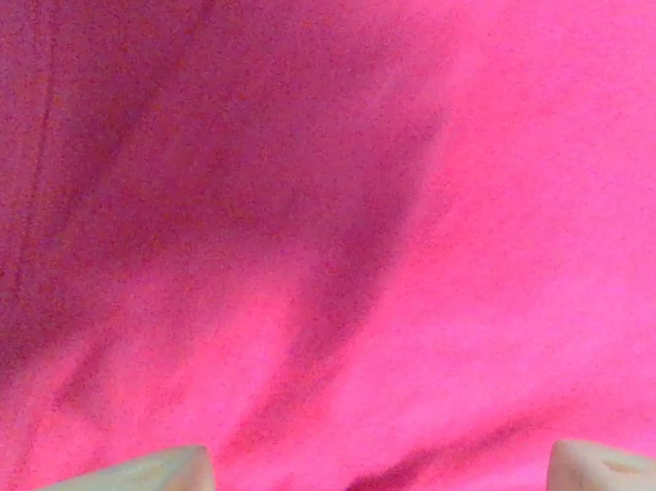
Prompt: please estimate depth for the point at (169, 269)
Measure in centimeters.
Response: Around 13.4 centimeters.

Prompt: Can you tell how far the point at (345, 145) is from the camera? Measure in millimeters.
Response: About 141 millimeters from the camera.

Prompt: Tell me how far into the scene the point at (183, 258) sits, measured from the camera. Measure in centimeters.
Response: 13.5 centimeters or so.

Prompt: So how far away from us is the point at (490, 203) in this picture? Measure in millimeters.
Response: Looks like 153 millimeters.

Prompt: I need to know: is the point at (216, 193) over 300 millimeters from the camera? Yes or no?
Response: No.

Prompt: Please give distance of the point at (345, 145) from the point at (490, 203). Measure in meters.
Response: ~0.047 meters

